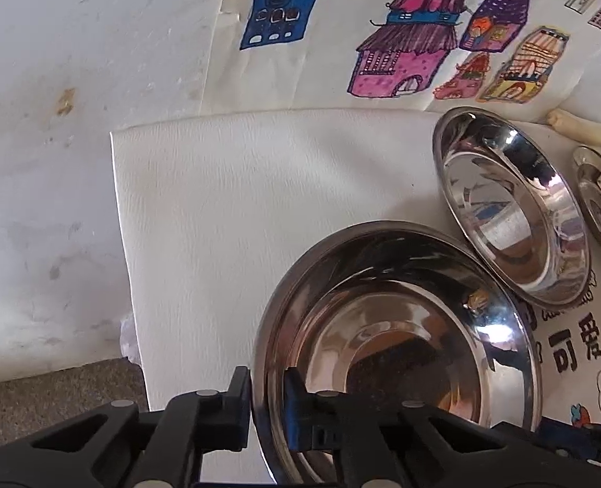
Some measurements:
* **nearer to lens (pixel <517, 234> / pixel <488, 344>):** pixel <488, 344>
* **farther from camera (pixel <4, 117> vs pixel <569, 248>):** pixel <569, 248>
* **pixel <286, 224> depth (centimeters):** 21.7
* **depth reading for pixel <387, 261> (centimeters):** 19.8
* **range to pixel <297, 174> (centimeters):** 23.4
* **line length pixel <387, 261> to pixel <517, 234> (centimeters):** 13.5
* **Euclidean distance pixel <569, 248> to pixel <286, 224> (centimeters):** 22.8
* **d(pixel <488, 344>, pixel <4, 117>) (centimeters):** 30.1
